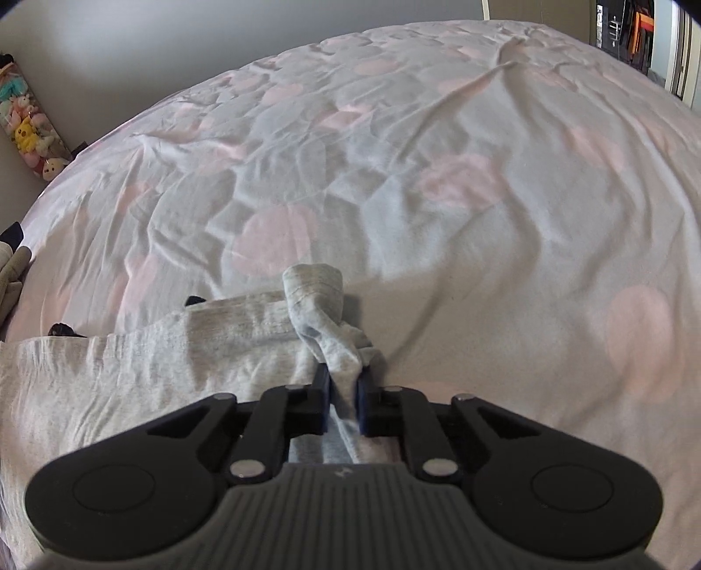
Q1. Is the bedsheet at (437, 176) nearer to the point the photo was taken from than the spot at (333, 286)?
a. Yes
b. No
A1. b. No

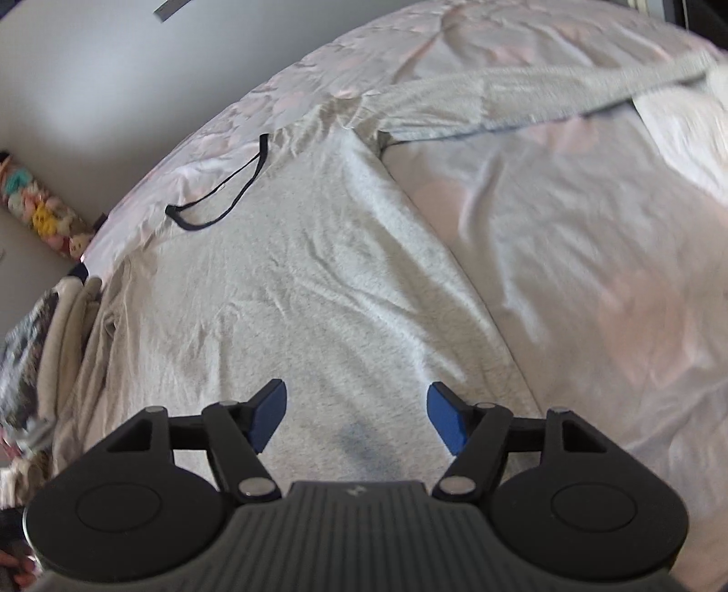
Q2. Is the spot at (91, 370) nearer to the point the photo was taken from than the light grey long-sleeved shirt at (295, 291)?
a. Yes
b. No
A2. b. No

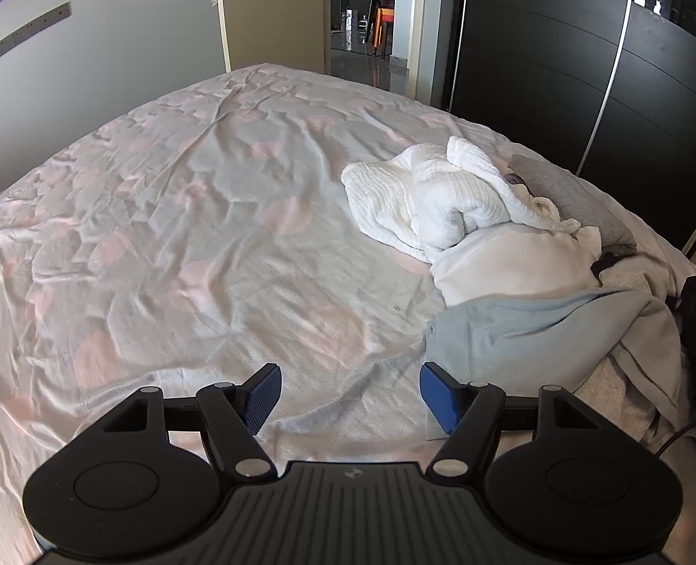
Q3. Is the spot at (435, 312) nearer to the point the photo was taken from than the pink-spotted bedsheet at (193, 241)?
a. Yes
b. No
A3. a. Yes

